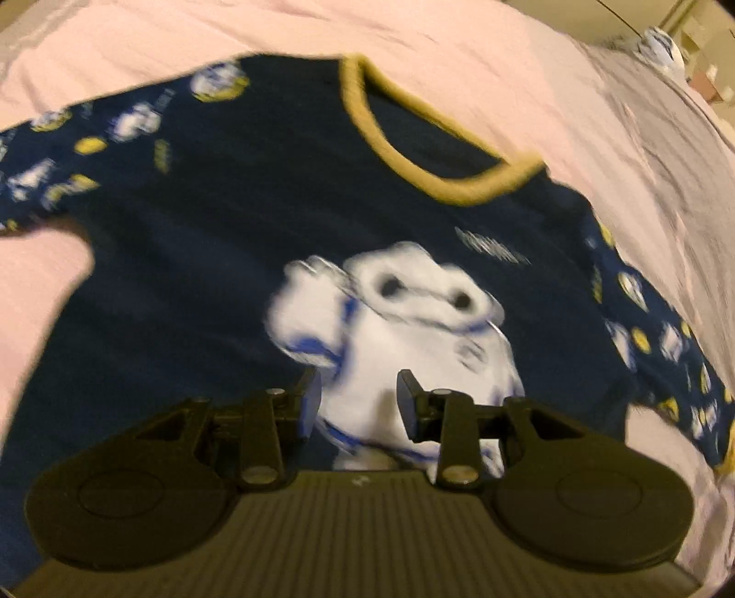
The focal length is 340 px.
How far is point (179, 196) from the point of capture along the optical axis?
18.5cm

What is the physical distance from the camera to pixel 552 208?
0.903 feet

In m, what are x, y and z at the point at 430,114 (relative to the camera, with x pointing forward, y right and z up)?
(0.279, 0.061, 0.170)

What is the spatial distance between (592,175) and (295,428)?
0.44 meters

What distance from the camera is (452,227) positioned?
0.765 feet

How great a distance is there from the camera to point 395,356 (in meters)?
0.18

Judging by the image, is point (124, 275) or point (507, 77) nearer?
point (124, 275)

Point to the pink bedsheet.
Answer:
[137, 41]

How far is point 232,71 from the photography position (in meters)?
0.23

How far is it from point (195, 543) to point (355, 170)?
23.0 cm

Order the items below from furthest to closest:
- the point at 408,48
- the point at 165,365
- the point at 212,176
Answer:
the point at 408,48, the point at 212,176, the point at 165,365

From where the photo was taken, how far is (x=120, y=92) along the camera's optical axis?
0.22 m

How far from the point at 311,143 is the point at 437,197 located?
0.10 meters

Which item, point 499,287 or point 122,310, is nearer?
point 122,310

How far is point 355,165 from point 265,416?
19.4 cm

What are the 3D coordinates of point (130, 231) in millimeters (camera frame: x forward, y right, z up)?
(168, -141, 41)

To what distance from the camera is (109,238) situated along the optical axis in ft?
0.53

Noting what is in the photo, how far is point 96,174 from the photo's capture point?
18.3 cm
